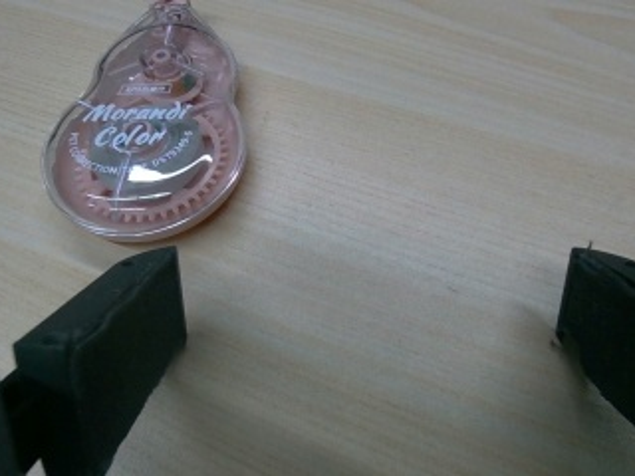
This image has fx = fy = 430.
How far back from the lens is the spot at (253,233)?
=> Roughly 117 millimetres from the viewpoint.
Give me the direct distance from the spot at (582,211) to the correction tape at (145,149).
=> roughly 118 millimetres
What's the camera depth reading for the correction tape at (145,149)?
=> 111 millimetres.
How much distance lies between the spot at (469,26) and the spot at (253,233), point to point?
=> ~110 millimetres
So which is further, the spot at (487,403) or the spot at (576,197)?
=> It would be the spot at (576,197).
